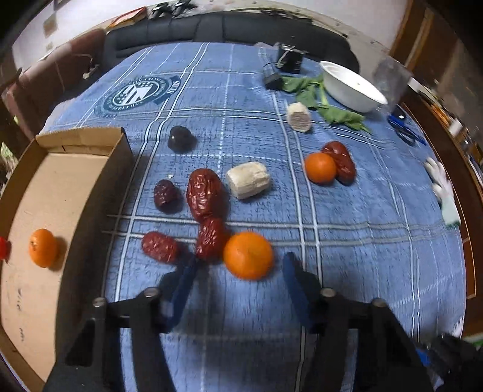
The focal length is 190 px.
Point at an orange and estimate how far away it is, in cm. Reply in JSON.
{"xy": [248, 255], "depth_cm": 10.9}
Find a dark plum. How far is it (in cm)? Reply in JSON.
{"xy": [180, 139], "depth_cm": 16.2}
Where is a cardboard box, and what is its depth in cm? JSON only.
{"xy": [100, 193], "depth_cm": 11.5}
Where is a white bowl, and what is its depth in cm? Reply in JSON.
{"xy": [352, 87], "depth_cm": 20.8}
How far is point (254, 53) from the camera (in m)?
0.349
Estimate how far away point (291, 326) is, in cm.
11.0
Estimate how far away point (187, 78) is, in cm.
25.2
